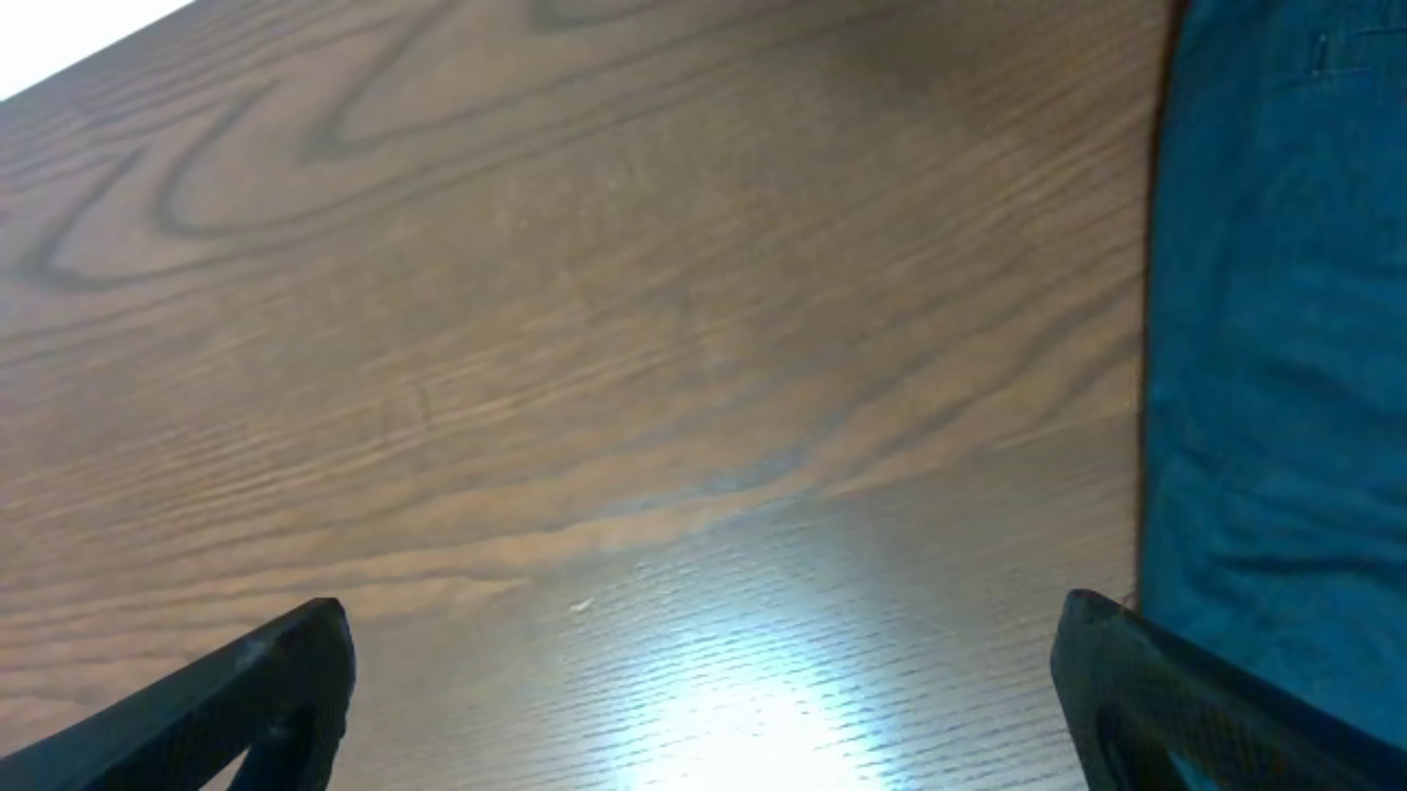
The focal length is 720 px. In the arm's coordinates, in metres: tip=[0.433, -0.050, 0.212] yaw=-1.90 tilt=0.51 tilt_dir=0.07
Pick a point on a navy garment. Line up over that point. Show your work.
Navy garment: at (1271, 581)
Going straight down, the gripper lands at: (809, 494)
Error right in the picture ≈ 0.170 m
Error up in the picture ≈ -0.027 m
Picture right, in the arm's axes = (cos(yaw), sin(yaw)) = (cos(-1.90), sin(-1.90)) = (-0.323, -0.946)
Picture up, in the arm's axes = (-sin(yaw), cos(yaw)) = (0.946, -0.323)
Move = error right * picture right + error up * picture up = 0.170 * (-0.323, -0.946) + (-0.027) * (0.946, -0.323) = (-0.080, -0.152) m
Target = tip + move = (0.433, -0.050) + (-0.080, -0.152) = (0.353, -0.202) m
Length of the move = sqrt((-0.080)^2 + (-0.152)^2) = 0.172 m
Lined up already (within 0.02 m)? 0.172 >= 0.02, so no
